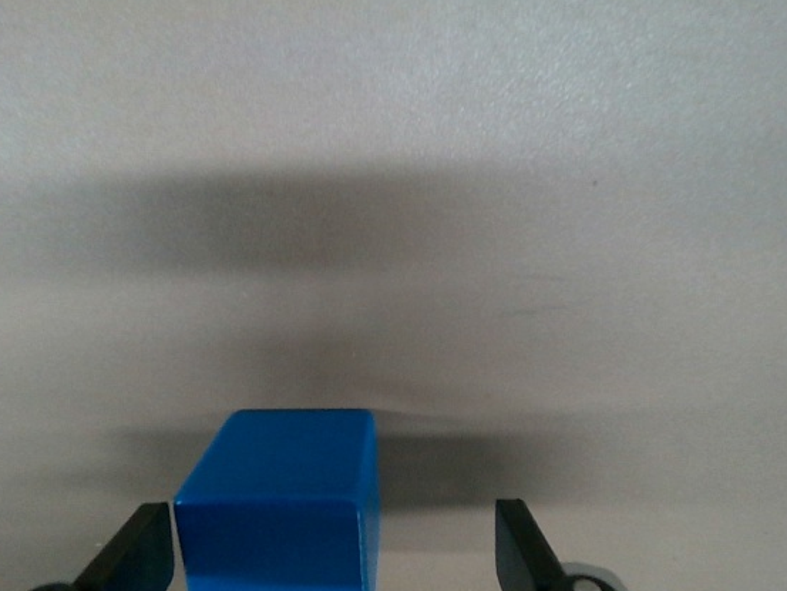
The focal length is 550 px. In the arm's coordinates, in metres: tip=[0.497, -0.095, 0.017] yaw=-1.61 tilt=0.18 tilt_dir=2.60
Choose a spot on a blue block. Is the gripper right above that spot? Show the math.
Blue block: pixel (278, 526)
Where the gripper would land: (334, 509)
Gap right in the picture ≈ -0.010 m
Gap up in the picture ≈ 0.014 m (measured parallel to the ground, though from here the point appears below the landing spot)
Picture right, in the arm's axes = (cos(yaw), sin(yaw)) = (cos(-1.61), sin(-1.61)) = (-0.039, -0.999)
Picture up, in the arm's axes = (-sin(yaw), cos(yaw)) = (0.999, -0.039)
Move = gap right × picture right + gap up × picture up = -0.010 × (-0.039, -0.999) + 0.014 × (0.999, -0.039) = (0.014, 0.009) m
Target = tip + move = (0.497, -0.095) + (0.014, 0.009) = (0.511, -0.086) m
Distance to move = √(0.014² + 0.009²) = 0.017 m
Lined up (within 0.02 m)? 0.017 < 0.02, so yes
